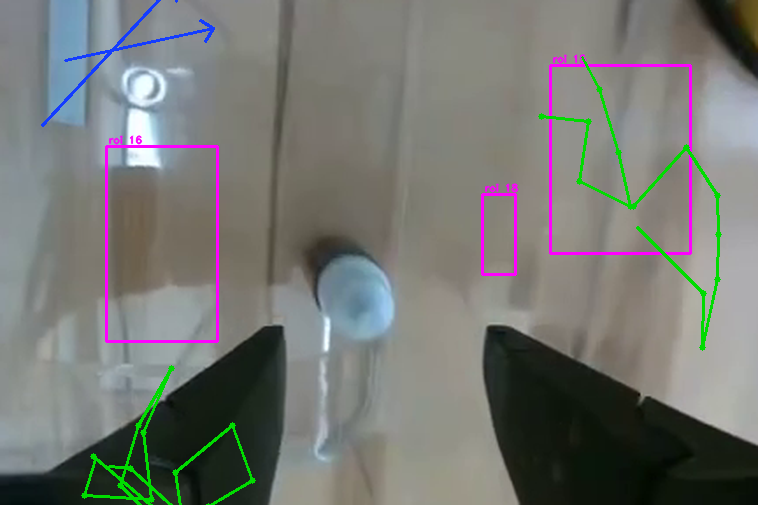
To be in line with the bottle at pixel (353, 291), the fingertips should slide 0.3 inches to the left.
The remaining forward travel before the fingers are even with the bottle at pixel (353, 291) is 1.7 inches.
